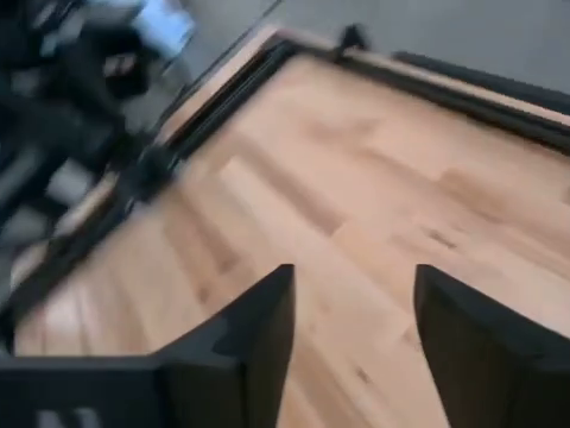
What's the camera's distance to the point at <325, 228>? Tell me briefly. Somewhere near 482 mm.
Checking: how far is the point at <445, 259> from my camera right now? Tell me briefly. About 377 mm from the camera.
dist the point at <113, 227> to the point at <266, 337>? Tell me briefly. Straight line: 750 mm.
